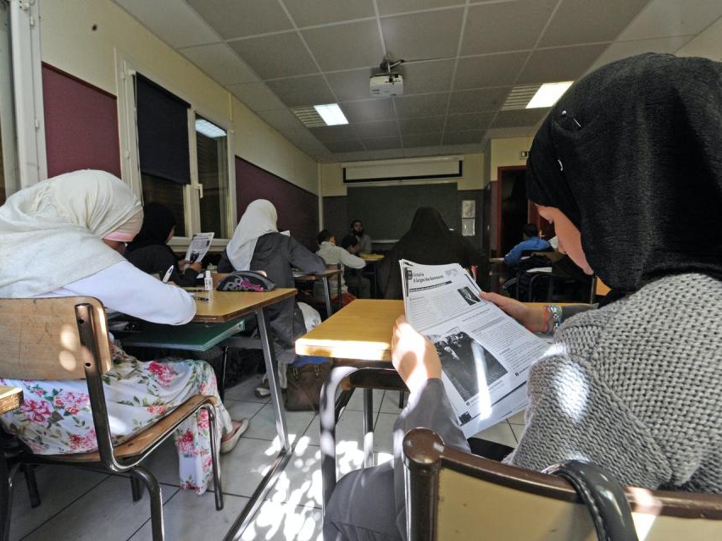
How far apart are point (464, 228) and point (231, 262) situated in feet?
17.9

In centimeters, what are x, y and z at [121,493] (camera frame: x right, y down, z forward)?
(-94, 87, 137)

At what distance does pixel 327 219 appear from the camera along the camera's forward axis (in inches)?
302

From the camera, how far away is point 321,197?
760cm

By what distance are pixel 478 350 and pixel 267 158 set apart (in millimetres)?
4985

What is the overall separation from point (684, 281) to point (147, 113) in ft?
11.2

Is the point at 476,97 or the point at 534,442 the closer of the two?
the point at 534,442

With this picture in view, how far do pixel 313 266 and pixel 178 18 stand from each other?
7.18ft

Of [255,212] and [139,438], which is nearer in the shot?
[139,438]

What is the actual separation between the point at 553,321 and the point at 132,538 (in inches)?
57.8

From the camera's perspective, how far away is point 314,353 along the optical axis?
2.51ft

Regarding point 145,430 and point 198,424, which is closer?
point 145,430

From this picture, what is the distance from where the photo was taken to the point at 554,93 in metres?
4.25

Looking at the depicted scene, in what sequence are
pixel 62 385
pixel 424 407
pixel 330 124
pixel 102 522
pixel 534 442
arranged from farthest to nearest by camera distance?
1. pixel 330 124
2. pixel 102 522
3. pixel 62 385
4. pixel 424 407
5. pixel 534 442

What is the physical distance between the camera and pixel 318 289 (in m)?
3.65

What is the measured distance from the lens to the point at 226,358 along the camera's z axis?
217 centimetres

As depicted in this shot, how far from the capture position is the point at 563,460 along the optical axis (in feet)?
0.99

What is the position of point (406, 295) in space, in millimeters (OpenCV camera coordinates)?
(94, 51, 722)

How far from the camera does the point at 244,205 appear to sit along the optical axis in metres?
4.35

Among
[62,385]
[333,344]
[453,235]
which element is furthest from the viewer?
[453,235]

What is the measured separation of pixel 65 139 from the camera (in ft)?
7.05

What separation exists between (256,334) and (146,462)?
0.78 m

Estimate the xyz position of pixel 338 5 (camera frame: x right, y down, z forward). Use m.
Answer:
(-0.17, -1.97, 2.58)
